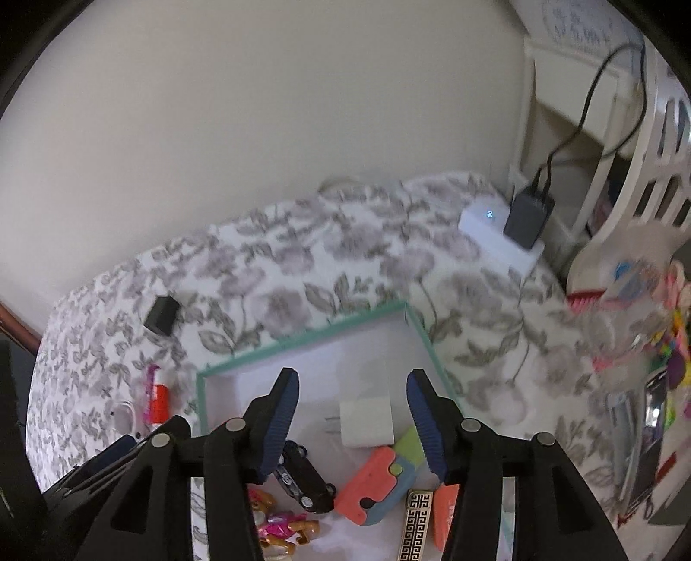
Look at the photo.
The distance from the camera to the patterned gold bar seen at [416, 521] comes out to 6.2 in.
For the dark plug seen at [529, 215] versus the orange-and-green toy seen at [380, 474], the deeper object is the dark plug.
From the lens, the box seen at [302, 340] is about 10.2 in away.
Relative to the camera, the white charger seen at [367, 421] sits at a depth of 8.0 in.
Looking through the camera, the white power bank seen at [496, 233] is about 11.4 in away.
In this image, the depth of the surface at [264, 130] is roughly 13.5 in.
The photo places the car seen at [302, 474] at a depth of 7.3 in.
